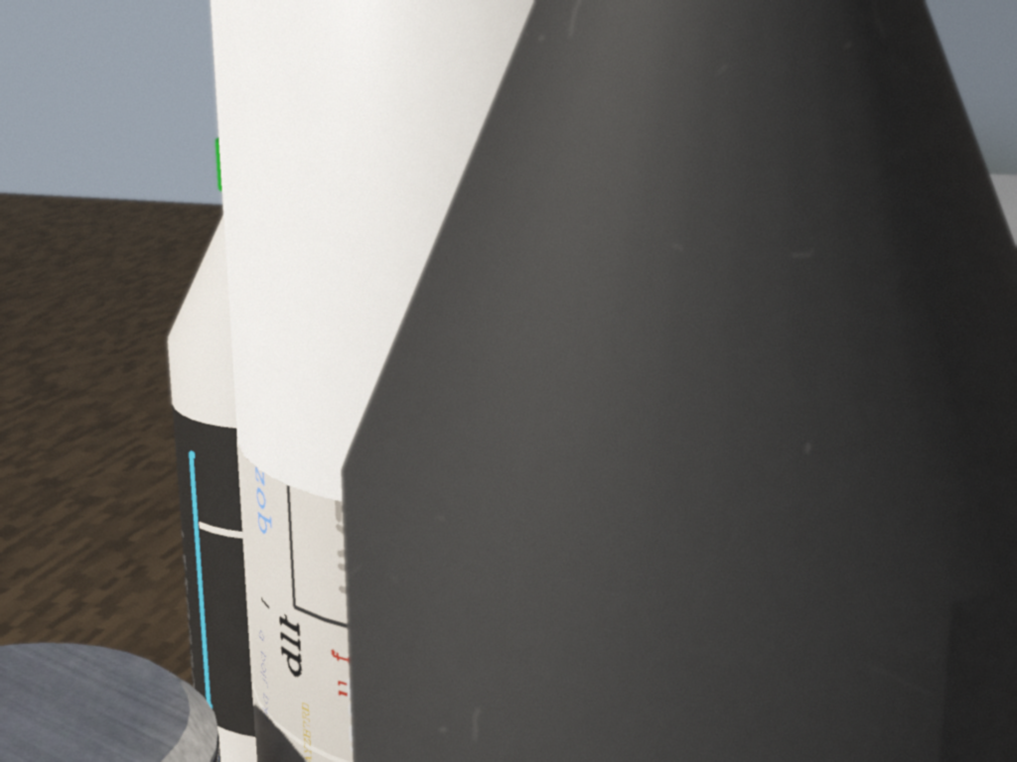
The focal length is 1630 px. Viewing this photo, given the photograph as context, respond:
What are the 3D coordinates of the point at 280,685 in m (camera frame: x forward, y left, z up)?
(0.264, 0.037, -0.049)

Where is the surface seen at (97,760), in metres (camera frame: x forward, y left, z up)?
(0.235, 0.059, -0.055)

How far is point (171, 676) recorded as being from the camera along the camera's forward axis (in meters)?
0.260

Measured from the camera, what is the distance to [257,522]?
0.261m

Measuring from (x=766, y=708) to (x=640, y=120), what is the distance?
1.96 inches

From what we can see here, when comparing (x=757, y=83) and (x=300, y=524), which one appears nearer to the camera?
(x=757, y=83)

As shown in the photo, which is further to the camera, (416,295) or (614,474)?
(416,295)

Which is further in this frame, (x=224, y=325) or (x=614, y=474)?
(x=224, y=325)

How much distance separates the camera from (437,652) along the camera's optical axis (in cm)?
14.4

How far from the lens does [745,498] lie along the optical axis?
0.131 metres

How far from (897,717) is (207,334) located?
1.041 ft

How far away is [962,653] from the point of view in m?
0.136

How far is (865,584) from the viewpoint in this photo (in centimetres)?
13.1

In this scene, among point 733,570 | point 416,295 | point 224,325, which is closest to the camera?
point 733,570

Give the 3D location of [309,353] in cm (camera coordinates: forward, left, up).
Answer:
(23.9, 2.9, 0.4)

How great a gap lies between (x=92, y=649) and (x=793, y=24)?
17.9 cm

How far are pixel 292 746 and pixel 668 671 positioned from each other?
0.475ft

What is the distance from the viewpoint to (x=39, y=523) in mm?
2732

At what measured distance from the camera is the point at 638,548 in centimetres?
13.2

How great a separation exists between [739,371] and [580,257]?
0.66 inches

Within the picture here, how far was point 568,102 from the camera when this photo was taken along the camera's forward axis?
14.1cm

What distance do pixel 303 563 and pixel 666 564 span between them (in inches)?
5.03

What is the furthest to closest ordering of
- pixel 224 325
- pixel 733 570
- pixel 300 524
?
1. pixel 224 325
2. pixel 300 524
3. pixel 733 570
